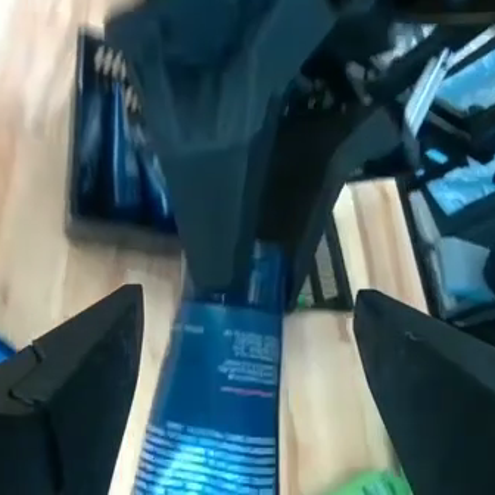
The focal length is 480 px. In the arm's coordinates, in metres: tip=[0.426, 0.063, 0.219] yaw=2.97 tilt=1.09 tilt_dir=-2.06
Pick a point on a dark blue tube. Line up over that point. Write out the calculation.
Dark blue tube: at (209, 444)
Spot straight below the gripper: (218, 340)
Error right in the image ≈ 0.003 m
Error up in the image ≈ -0.023 m
Image right, in the arm's axes = (cos(yaw), sin(yaw)) = (cos(2.97), sin(2.97)) = (-0.985, 0.171)
Image up, in the arm's axes = (-sin(yaw), cos(yaw)) = (-0.171, -0.985)
Move = error right × image right + error up × image up = 0.003 × (-0.985, 0.171) + (-0.023) × (-0.171, -0.985) = (0.001, 0.023) m
New position = tip + move = (0.426, 0.063) + (0.001, 0.023) = (0.427, 0.086) m
Distance to move = √(0.001² + 0.023²) = 0.023 m
Lined up before moving (within 0.02 m)? 0.023 ≥ 0.02, so no
